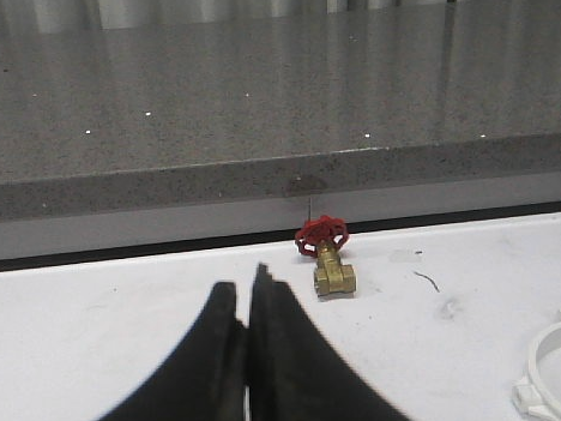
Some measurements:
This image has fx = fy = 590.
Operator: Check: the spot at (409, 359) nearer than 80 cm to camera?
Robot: Yes
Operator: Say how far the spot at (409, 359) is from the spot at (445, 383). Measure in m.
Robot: 0.032 m
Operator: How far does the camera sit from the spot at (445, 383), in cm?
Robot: 44.1 cm
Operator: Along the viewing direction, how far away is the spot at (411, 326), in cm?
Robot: 49.5 cm
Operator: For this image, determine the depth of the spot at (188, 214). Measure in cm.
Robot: 58.7 cm
